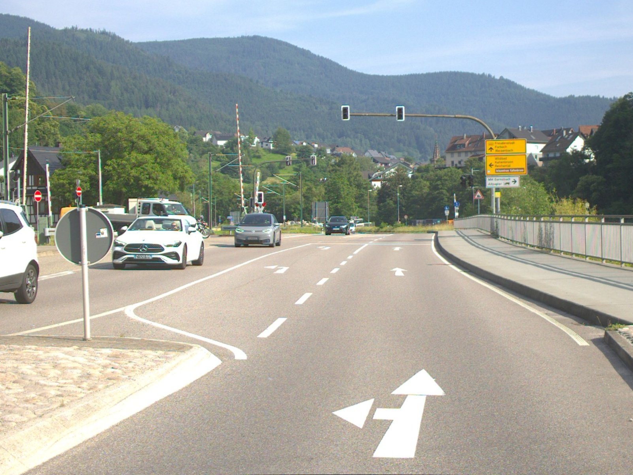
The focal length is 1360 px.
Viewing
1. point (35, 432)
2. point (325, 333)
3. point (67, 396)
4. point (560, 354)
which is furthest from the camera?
point (325, 333)

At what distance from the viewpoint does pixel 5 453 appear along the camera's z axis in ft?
25.1

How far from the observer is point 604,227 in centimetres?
3508

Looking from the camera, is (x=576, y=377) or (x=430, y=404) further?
(x=576, y=377)

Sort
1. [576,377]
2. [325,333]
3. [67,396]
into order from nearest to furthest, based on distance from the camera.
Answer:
[67,396] → [576,377] → [325,333]

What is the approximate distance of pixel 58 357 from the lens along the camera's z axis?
39.5ft

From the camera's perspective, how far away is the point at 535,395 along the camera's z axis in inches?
449

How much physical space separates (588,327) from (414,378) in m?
6.32

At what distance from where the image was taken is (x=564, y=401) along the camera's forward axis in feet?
36.2

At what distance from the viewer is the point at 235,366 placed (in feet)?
43.1

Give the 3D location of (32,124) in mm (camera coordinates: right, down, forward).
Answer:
(-14437, -5683, 69061)

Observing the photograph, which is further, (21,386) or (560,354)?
(560,354)

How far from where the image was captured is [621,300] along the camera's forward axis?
20.6 metres

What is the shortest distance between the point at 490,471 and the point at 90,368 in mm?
4453

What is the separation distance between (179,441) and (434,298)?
1545cm

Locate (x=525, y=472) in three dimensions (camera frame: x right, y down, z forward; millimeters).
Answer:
(1240, 1388, 8044)

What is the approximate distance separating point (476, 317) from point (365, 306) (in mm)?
2292

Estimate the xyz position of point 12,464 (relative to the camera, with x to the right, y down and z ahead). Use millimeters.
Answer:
(-1699, 1261, 7616)

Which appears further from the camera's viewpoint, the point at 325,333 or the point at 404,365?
the point at 325,333

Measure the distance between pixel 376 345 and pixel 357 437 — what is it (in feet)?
21.0

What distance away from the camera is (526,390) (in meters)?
11.7

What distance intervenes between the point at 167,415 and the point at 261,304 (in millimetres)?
11782

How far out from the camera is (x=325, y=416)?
1008cm
